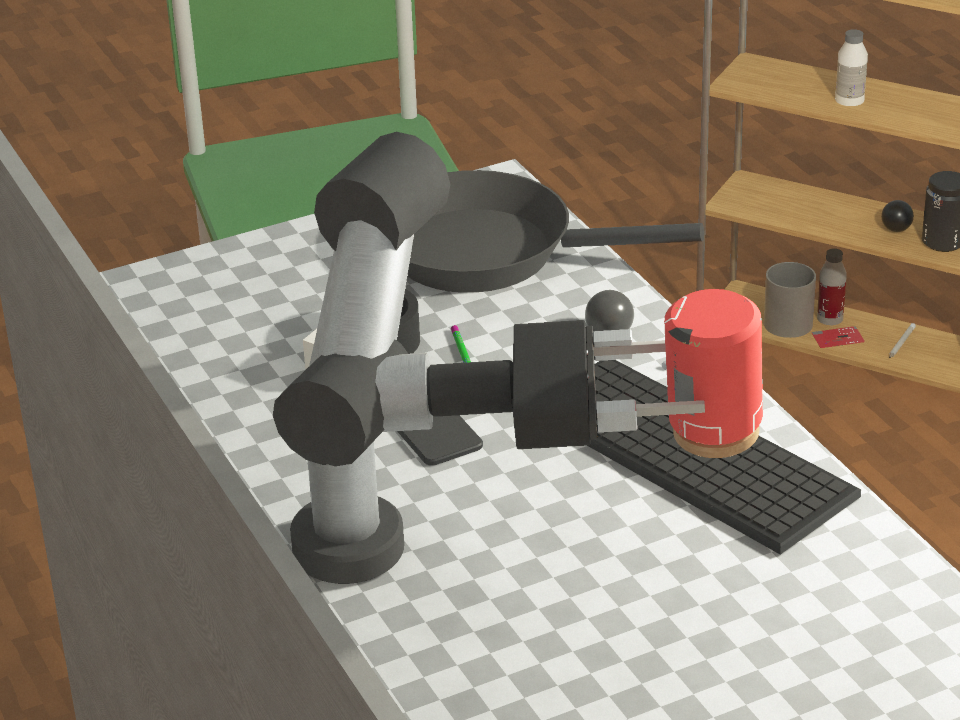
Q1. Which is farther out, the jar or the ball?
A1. ball

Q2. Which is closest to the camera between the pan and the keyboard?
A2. keyboard

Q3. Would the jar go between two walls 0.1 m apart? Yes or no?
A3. yes

